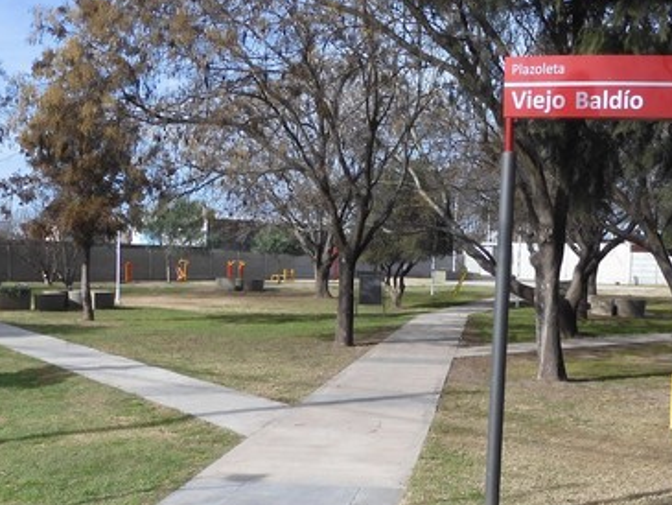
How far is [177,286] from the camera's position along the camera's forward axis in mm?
68337

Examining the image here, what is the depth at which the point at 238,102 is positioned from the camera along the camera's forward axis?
20563mm

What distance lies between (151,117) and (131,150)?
460cm

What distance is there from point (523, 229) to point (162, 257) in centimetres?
4984

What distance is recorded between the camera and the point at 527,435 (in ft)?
36.7

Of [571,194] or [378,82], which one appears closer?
[571,194]

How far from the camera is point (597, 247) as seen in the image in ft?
97.2

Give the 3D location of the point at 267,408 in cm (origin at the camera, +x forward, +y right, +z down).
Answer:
(1289, -82, 187)

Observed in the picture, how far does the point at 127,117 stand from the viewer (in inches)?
777

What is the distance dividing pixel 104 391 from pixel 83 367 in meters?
3.51

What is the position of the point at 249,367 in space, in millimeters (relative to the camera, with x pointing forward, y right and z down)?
(18226, -1455, 1956)

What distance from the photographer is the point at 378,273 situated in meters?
55.5

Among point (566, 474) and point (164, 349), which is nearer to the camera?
point (566, 474)

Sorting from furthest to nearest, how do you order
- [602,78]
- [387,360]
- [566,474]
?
1. [387,360]
2. [566,474]
3. [602,78]

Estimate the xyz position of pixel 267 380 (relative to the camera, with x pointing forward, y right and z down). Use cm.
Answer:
(1614, -102, 193)

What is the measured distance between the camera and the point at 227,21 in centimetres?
1731

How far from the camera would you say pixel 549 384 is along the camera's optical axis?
16498mm

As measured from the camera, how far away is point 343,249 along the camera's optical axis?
22213 mm

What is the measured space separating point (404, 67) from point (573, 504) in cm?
1188

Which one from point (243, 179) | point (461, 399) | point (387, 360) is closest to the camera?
point (461, 399)

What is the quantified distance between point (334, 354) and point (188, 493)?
12845mm

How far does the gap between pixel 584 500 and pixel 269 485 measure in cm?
242
